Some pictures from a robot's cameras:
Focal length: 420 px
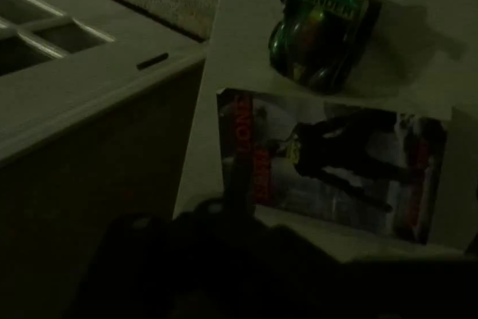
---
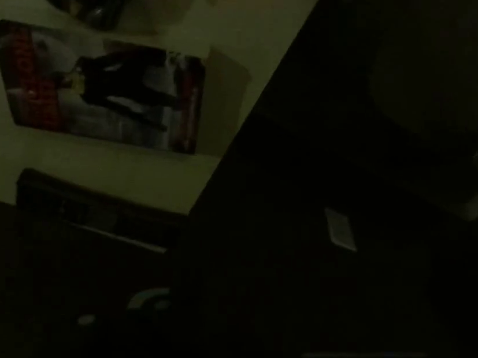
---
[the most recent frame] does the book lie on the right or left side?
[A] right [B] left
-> B
